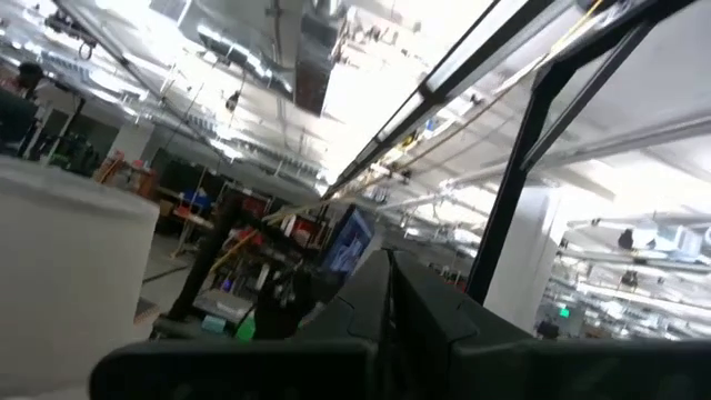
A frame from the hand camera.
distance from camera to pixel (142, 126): 472 centimetres
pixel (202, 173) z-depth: 484 centimetres
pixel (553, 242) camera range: 363 centimetres
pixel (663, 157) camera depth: 277 centimetres
